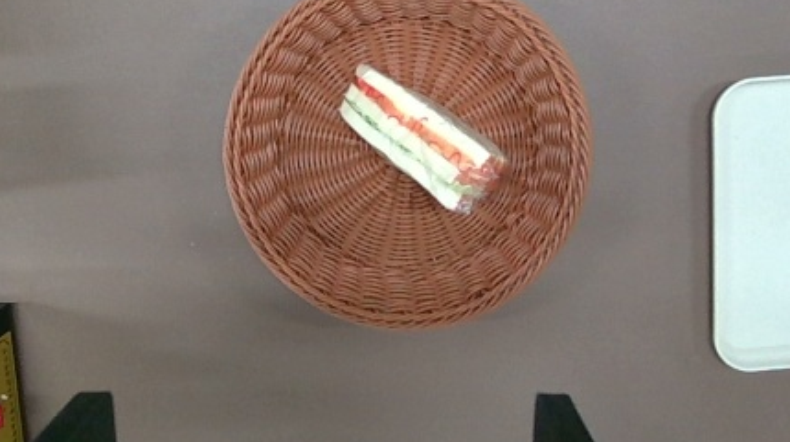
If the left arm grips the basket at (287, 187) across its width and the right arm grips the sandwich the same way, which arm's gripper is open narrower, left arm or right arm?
Right arm.
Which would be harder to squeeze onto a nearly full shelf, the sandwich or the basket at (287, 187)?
The basket.
